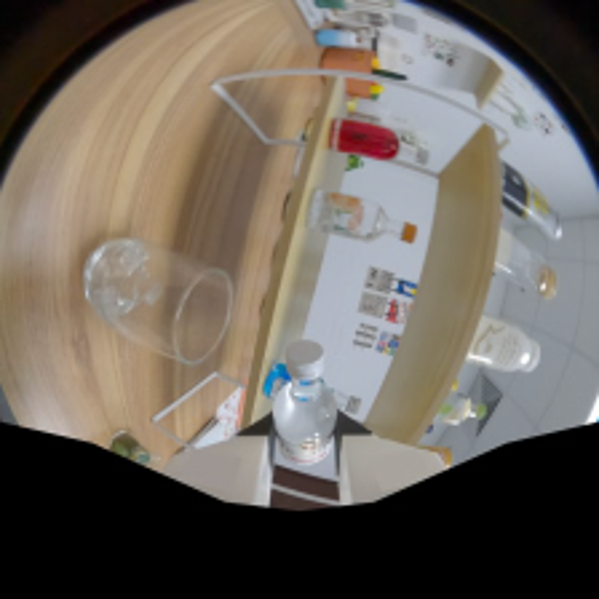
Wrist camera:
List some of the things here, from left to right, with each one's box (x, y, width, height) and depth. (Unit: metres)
1. clear glass cup: [83, 238, 150, 128]; 0.103 m
2. wooden shelf: [243, 80, 257, 364]; 0.201 m
3. red bottle: [329, 118, 69, 42]; 0.174 m

